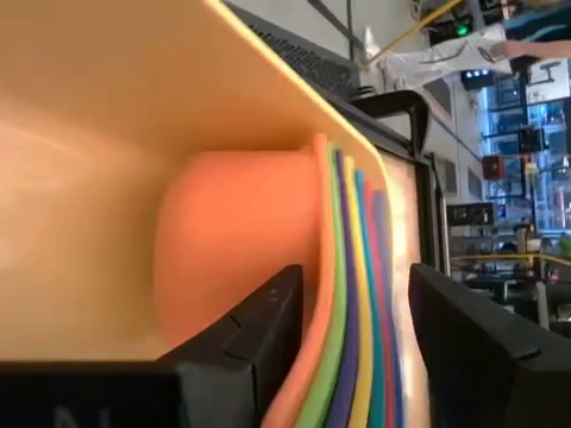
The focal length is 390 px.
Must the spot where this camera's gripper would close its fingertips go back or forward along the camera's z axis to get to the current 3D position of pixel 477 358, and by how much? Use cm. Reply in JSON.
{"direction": "back", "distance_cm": 4.2}

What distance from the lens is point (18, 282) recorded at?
12.0 centimetres

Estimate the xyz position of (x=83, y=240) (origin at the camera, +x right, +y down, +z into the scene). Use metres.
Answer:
(-0.068, 0.009, 0.136)

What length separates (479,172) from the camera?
4.945 metres

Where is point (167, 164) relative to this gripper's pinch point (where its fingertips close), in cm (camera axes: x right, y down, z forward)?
(-6.7, -4.0, 5.0)

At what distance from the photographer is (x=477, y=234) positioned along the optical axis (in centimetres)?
348.8

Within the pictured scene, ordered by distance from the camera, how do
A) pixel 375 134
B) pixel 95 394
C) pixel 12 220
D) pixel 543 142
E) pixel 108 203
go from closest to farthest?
pixel 95 394 → pixel 12 220 → pixel 108 203 → pixel 375 134 → pixel 543 142

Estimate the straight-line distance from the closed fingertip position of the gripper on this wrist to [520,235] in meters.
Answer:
3.809

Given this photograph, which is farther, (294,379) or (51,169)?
(51,169)

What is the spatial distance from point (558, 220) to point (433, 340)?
508.6cm

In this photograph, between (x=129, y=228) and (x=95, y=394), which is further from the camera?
(x=129, y=228)

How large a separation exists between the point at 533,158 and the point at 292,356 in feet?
17.682

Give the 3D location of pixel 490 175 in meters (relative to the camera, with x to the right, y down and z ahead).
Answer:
(2.625, -0.495, 4.695)

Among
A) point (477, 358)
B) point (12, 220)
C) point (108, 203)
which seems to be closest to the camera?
point (477, 358)

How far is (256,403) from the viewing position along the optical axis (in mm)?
59

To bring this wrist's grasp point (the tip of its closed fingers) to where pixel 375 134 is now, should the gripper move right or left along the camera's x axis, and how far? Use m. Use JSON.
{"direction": "right", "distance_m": 0.062}

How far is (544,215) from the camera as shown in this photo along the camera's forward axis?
13.799ft

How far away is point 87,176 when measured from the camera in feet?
0.451

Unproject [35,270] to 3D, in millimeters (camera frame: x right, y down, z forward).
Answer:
(-76, 17, 124)

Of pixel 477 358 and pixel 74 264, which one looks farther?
pixel 74 264

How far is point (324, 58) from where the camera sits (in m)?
0.915

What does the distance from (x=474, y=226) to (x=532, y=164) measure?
5.615ft

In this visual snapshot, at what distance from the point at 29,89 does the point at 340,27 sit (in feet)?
8.136

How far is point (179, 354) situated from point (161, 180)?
10.8cm

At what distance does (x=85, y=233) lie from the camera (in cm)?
13.7

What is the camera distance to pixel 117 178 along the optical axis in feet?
0.477

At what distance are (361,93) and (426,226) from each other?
0.654m
